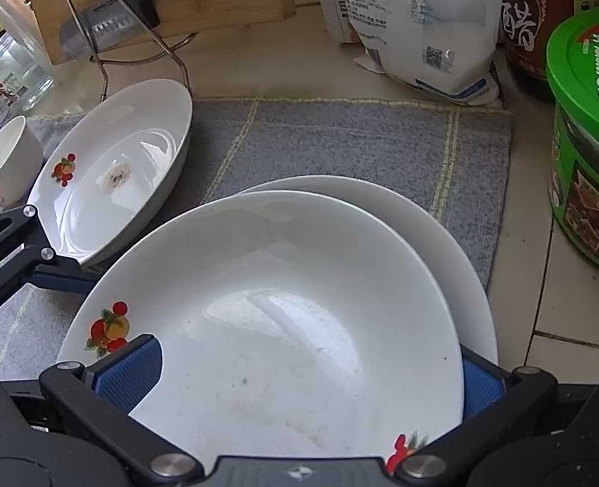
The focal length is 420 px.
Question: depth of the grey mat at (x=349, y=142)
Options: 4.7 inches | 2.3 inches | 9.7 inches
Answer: 9.7 inches

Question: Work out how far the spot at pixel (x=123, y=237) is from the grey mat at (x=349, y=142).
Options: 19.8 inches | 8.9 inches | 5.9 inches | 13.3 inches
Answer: 5.9 inches

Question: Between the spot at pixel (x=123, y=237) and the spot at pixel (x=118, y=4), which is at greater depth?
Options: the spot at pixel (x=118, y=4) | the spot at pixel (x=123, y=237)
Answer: the spot at pixel (x=118, y=4)

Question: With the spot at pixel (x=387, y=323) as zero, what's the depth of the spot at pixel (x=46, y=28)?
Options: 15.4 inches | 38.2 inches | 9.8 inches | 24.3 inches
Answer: 9.8 inches

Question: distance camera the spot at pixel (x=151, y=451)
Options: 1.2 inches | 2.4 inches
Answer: 2.4 inches

